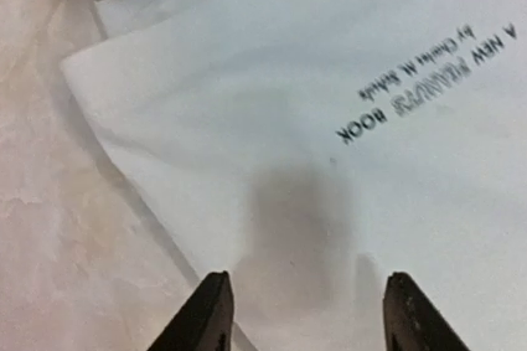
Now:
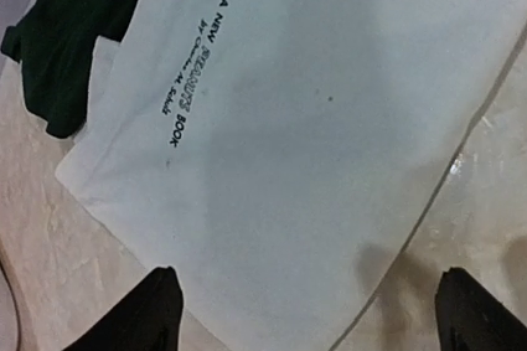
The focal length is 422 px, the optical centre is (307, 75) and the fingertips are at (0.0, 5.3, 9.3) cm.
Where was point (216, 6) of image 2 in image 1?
[497, 27]
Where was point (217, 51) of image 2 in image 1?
[482, 79]
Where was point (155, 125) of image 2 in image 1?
[324, 99]
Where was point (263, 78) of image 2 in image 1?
[519, 138]
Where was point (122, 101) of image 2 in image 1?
[260, 18]
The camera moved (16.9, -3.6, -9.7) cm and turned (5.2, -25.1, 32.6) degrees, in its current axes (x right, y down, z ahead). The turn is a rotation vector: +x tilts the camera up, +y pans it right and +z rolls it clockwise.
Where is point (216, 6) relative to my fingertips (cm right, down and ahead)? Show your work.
In image 1: (497, 27)
Lens distortion: large, but it has little effect on this depth
Without the rotation = (497, 27) rotated by (-5.2, 25.1, -32.6) degrees = (701, -134)
Disparity in x = 701 - 216 = 485 px
Pixels from centre = 701 - 307 = 394 px
Depth = (focal length * move right - pixels from centre * move ahead) / disparity = (422 * 16.9 - 394 * (-9.7)) / 485 = (7131.8 - (-3821.8)) / 485 = 10953.6 / 485 = 22.6 cm
Right of the camera = (x - centre x) * depth / focal length = (216 - 307) * 22.6 / 422 = -4.9 cm
Down from the camera = (y - centre y) * depth / focal length = (6 - 75) * 22.6 / 422 = -3.7 cm
From the fingertips = (right, down, depth) - fingertips = (-4.9, -3.7, 22.6) - (0.0, 5.3, 9.3) = (-4.9, -9.0, 13.3) cm
Would the fingertips close on that exact spot? no
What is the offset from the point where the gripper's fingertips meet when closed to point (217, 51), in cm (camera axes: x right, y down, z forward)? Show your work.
In image 1: (482, 79)
Lens distortion: large, but it has little effect on this depth
Without the rotation = (482, 79) rotated by (-5.2, 25.1, -32.6) degrees = (727, -68)
Disparity in x = 727 - 217 = 510 px
Pixels from centre = 727 - 307 = 420 px
Depth = (focal length * move right - pixels from centre * move ahead) / disparity = (422 * 16.9 - 420 * (-9.7)) / 510 = (7131.8 - (-4074)) / 510 = 11205.8 / 510 = 22.0 cm
Right of the camera = (x - centre x) * depth / focal length = (217 - 307) * 22.0 / 422 = -4.7 cm
Down from the camera = (y - centre y) * depth / focal length = (51 - 75) * 22.0 / 422 = -1.3 cm
From the fingertips = (right, down, depth) - fingertips = (-4.7, -1.3, 22.0) - (0.0, 5.3, 9.3) = (-4.7, -6.6, 12.7) cm
Would the fingertips close on that exact spot? no
